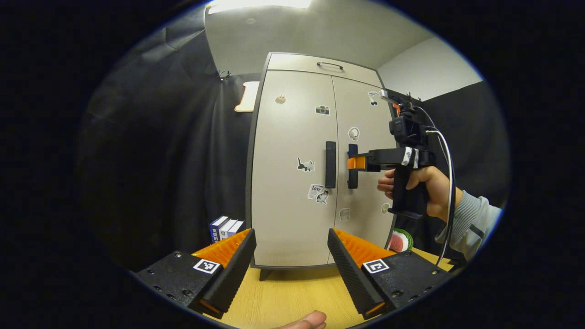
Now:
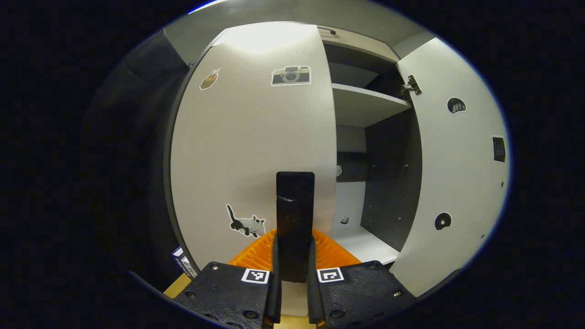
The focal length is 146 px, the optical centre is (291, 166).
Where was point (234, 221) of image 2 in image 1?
[298, 166]
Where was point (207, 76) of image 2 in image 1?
[277, 96]
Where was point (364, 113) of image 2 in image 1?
hidden
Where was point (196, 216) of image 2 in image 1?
[271, 167]
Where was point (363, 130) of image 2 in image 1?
hidden
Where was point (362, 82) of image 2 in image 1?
hidden
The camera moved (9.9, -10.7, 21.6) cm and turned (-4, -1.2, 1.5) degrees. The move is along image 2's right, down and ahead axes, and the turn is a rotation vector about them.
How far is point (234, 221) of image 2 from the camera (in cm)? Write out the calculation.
Match in image 1: (298, 166)
Lens distortion: too large to triangulate
Depth by eye ≈ 16.7 cm
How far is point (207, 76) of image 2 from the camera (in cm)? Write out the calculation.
Match in image 1: (277, 96)
Lens distortion: too large to triangulate
Depth by eye ≈ 17.3 cm
